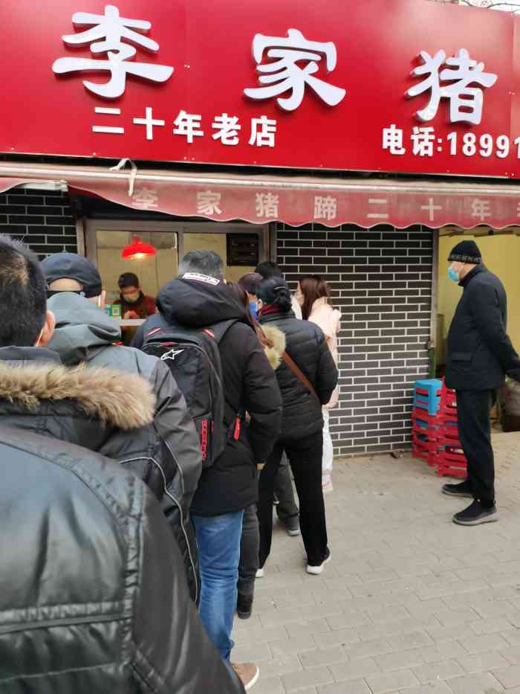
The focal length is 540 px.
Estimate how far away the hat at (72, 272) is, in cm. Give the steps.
Endpoints: (41, 264), (101, 281)
Actual size: about 18.7 cm
Size in the image = sqrt((101 - 41)^2 + (281 - 264)^2) = 62 px
Depth = focal length * actual size / size in the image = 540 * 18.7 / 62 = 162.9 cm
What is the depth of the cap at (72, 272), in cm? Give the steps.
Endpoints: (41, 264), (101, 281)
Actual size: about 18.7 cm
Size in the image = sqrt((101 - 41)^2 + (281 - 264)^2) = 62 px
Depth = focal length * actual size / size in the image = 540 * 18.7 / 62 = 162.9 cm
